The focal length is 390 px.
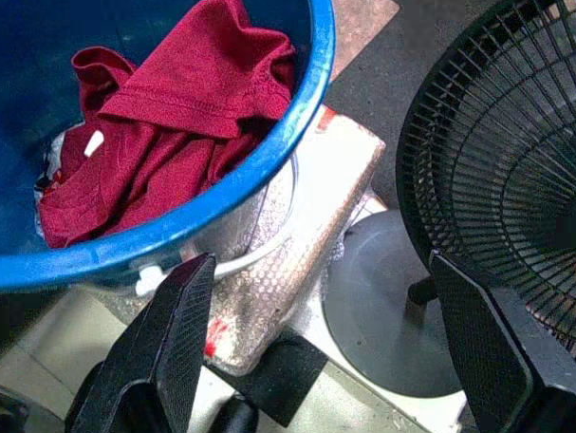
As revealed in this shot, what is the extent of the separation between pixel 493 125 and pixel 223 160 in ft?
0.63

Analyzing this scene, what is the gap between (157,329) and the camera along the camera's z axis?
76mm

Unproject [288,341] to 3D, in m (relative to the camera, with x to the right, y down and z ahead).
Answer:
(0.001, 0.218, 0.675)

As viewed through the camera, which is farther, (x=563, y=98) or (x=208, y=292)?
(x=563, y=98)

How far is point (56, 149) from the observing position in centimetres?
40.6

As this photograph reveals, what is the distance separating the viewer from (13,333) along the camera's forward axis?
0.64m

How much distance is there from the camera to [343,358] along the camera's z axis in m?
0.66

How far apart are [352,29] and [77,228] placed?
887 millimetres

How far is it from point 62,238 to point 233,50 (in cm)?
20.2

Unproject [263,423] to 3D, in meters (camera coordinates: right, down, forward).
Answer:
(-0.042, 0.348, 0.648)

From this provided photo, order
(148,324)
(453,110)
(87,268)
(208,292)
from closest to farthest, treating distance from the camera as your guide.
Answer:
(148,324), (208,292), (87,268), (453,110)

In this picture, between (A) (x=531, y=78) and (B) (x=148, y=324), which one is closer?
(B) (x=148, y=324)

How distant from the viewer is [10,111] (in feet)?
1.18

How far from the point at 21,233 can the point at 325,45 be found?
316mm

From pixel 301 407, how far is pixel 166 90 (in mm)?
585

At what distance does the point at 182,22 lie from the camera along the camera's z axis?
0.24 metres

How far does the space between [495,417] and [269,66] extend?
0.699 ft

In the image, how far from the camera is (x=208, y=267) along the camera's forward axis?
0.346 ft

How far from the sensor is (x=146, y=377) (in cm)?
6.6

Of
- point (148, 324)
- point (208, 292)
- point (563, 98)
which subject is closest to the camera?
point (148, 324)

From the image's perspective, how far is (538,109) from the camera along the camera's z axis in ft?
0.81

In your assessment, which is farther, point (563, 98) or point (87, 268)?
point (563, 98)

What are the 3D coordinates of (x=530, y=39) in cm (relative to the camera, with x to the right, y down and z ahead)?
(14.6, -10.6, 23.4)
